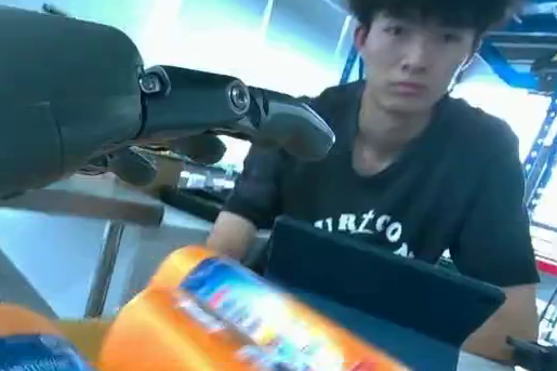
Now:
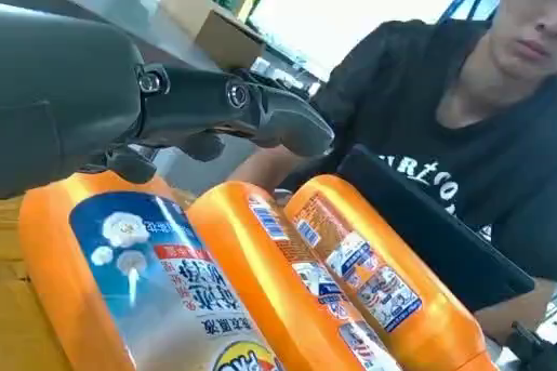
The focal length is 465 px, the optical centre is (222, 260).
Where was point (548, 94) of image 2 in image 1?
[442, 119]
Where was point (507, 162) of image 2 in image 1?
[435, 189]
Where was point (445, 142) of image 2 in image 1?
[372, 189]
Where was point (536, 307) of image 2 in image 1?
[526, 315]
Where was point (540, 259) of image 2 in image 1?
[507, 267]
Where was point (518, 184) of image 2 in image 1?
[454, 205]
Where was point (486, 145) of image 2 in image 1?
[408, 180]
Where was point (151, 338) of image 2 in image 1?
out of view
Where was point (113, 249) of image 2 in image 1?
out of view
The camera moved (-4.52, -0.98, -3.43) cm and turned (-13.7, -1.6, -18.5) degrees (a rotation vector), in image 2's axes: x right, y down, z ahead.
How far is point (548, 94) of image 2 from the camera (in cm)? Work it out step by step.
Same point in image 1: (442, 119)
Lens distortion: too large to triangulate
Depth by eye ≈ 66.1 cm
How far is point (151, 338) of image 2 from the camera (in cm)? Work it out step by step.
Same point in image 1: out of view, so can't triangulate
Depth by eye ≈ 17.0 cm
